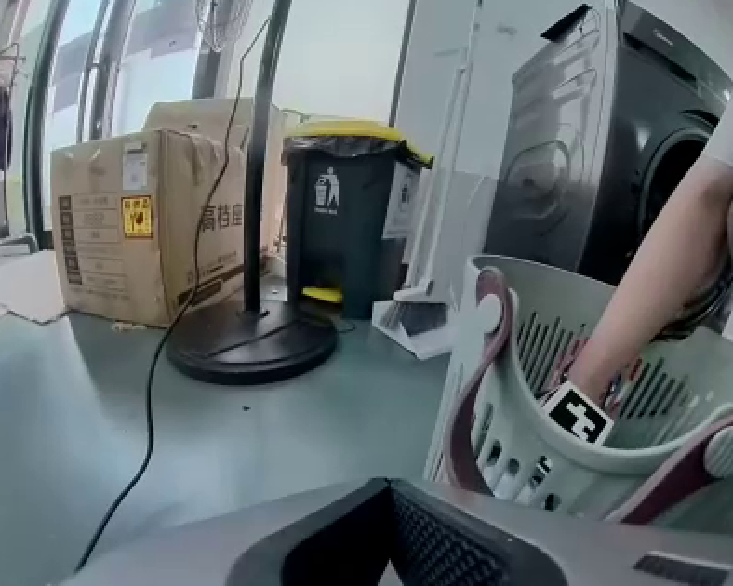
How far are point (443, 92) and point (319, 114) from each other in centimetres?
56.9

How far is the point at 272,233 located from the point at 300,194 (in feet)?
1.366

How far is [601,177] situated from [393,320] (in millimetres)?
552

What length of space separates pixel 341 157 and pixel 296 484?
2.269ft

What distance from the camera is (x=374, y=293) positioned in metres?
0.836

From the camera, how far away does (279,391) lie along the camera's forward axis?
1.571ft

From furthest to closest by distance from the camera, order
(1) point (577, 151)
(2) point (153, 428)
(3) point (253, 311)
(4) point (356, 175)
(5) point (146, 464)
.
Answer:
(4) point (356, 175) > (3) point (253, 311) > (1) point (577, 151) > (2) point (153, 428) > (5) point (146, 464)

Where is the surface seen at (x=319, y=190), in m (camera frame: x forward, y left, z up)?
(0.795, 0.135, 0.292)

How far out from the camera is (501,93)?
91.4 cm

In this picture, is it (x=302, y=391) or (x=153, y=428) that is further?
(x=302, y=391)

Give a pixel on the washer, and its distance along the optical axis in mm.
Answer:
(622, 144), 343 mm

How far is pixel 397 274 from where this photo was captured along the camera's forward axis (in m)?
0.925

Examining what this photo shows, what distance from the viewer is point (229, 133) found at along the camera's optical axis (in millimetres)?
849

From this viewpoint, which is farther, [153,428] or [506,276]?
[153,428]

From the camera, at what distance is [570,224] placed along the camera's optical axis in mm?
438

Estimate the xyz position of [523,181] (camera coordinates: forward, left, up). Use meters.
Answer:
(0.634, -0.383, 0.293)

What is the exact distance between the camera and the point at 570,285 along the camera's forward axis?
1.033ft

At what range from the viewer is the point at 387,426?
16.68 inches
